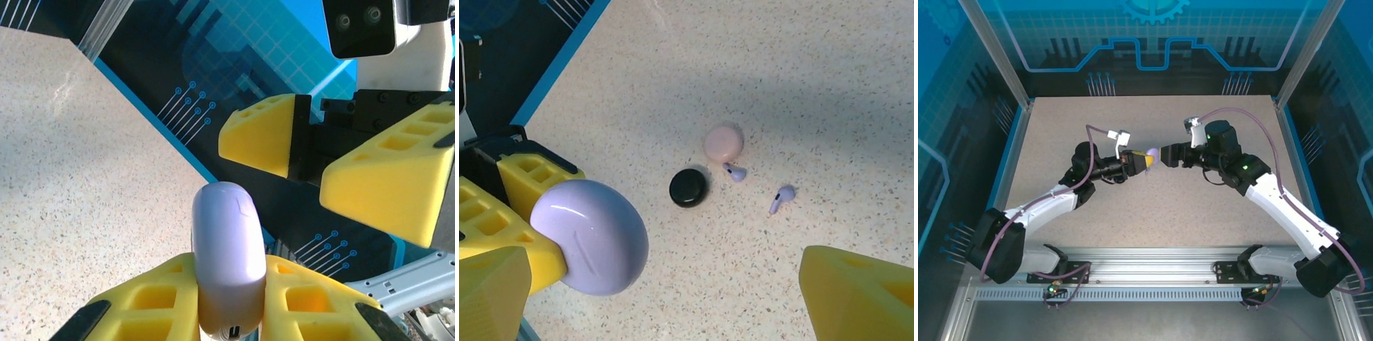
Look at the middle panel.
What's the horizontal offset of the closed black case at (x=688, y=185) from the tool tip in this view? Answer: 3.3 centimetres right.
How far is the closed pale pink case at (x=724, y=140) beyond where the jaws currently end, along the gripper axis? Answer: 30.1 centimetres.
How far is the closed pale pink case at (x=724, y=140) displaced sideways from the gripper fingers? Answer: 7.7 centimetres right.
